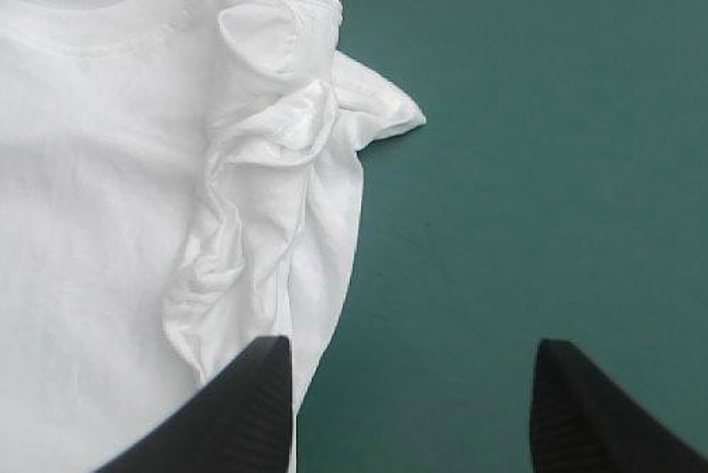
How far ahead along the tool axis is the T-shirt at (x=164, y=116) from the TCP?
9.5 inches

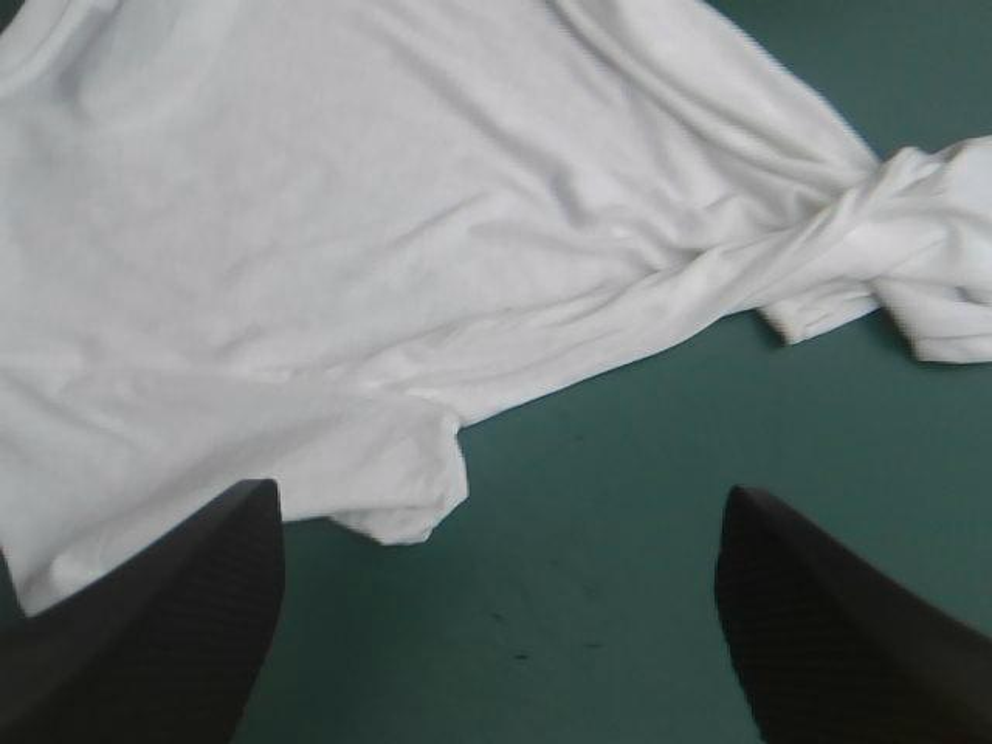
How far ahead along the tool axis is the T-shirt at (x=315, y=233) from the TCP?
9.6 inches

